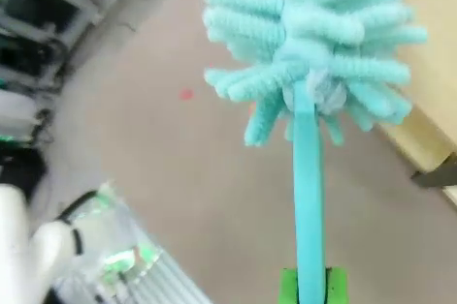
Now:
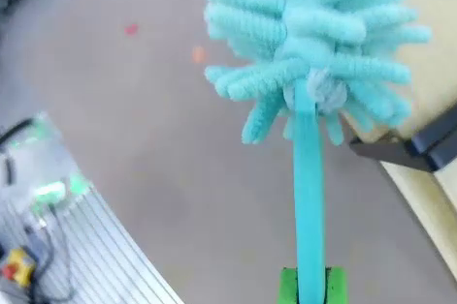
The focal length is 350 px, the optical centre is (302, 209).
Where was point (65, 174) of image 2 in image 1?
[133, 243]
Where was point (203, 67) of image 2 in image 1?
hidden
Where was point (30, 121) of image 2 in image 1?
[94, 192]
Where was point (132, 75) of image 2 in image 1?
[189, 140]
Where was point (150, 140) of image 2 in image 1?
[216, 202]
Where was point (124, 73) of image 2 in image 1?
[181, 139]
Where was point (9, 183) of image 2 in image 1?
[78, 253]
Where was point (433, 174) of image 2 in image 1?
out of view
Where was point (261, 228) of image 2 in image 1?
hidden
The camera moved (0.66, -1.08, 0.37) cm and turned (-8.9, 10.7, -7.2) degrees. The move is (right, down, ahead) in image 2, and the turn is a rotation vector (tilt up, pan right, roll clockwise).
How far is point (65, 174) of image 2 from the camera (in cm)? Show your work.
Match in image 1: (133, 243)
Lens distortion: too large to triangulate
Depth ≈ 68.4 cm
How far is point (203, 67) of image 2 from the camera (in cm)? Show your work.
Match in image 1: hidden, so can't triangulate
Depth ≈ 51.5 cm
